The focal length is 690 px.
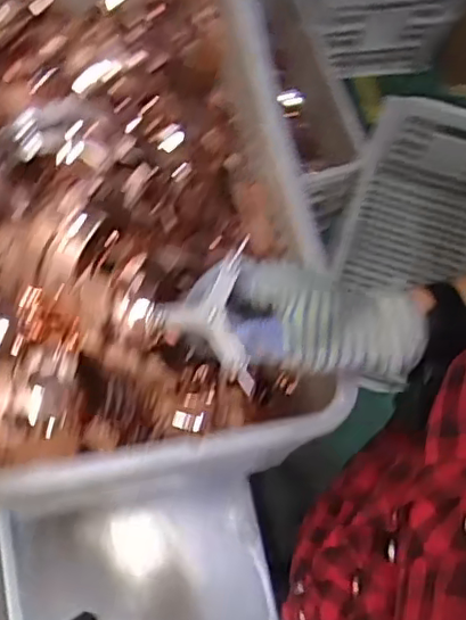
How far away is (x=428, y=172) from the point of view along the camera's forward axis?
155.6cm

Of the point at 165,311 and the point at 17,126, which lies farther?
the point at 17,126

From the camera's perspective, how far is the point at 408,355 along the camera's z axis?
1.546 feet

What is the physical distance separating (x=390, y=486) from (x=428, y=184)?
4.219 feet

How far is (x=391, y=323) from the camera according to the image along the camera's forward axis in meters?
0.469

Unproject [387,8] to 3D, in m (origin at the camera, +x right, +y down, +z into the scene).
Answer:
(0.327, -0.641, 1.569)

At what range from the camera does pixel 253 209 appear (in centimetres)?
61.4

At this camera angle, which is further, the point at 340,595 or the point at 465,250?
the point at 465,250

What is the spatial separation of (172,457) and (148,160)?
266mm

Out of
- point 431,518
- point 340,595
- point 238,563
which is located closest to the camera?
point 431,518

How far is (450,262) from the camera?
65.82 inches

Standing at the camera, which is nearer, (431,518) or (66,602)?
(431,518)

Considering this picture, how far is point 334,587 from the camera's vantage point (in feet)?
1.444

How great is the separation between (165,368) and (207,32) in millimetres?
366

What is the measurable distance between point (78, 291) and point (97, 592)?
623 millimetres

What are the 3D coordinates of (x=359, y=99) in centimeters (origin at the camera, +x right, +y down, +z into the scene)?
(28.5, -47.7, 165.2)

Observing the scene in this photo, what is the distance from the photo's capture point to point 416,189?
159.6 centimetres

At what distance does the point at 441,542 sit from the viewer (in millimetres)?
306

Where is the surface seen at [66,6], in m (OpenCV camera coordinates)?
(-0.175, -0.314, 0.734)

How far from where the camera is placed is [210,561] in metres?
0.749

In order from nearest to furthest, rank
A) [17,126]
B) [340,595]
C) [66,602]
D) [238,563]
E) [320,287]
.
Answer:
[340,595] → [320,287] → [17,126] → [238,563] → [66,602]

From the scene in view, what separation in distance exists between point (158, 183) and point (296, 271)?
206 millimetres

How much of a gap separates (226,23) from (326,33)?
97.9 cm
